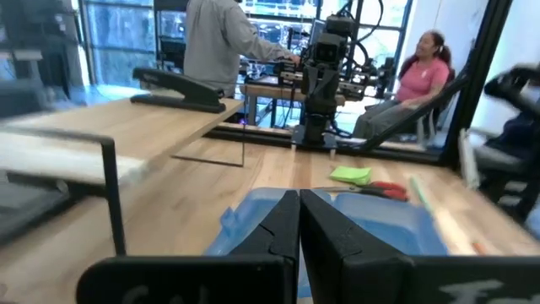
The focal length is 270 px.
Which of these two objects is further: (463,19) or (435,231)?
(463,19)

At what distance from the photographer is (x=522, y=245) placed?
418mm

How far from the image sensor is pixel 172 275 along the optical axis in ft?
0.12

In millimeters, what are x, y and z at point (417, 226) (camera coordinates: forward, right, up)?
(415, 221, -110)

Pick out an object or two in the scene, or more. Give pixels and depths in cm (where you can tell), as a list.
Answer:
- seated person (418, 80)
- standing person (214, 42): 138.7 cm

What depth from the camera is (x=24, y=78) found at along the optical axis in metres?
3.07

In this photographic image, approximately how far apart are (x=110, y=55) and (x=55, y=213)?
4.45 m

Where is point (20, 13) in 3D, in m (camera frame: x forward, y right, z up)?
(3.065, -2.844, 1.588)

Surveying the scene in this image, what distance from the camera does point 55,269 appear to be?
0.30 meters

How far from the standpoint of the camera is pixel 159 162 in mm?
254

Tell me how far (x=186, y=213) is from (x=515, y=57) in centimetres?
374.1

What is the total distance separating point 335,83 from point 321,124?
20.3 centimetres

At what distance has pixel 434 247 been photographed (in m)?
0.36

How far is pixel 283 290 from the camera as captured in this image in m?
0.04

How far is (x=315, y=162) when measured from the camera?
2.216ft

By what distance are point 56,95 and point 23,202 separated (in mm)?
4094

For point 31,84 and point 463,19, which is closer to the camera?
point 31,84

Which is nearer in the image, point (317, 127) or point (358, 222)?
point (358, 222)
